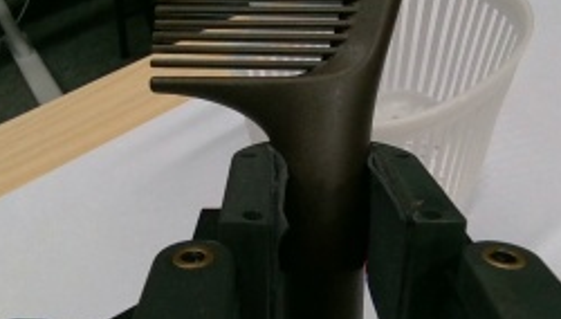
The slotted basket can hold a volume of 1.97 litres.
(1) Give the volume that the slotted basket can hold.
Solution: 1.97 litres
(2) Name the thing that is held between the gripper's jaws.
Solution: a dark comb
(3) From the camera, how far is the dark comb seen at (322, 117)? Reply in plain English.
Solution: The depth of the dark comb seen at (322, 117) is 97 mm.
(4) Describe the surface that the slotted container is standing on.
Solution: a white surface
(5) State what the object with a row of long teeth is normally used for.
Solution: combing hair
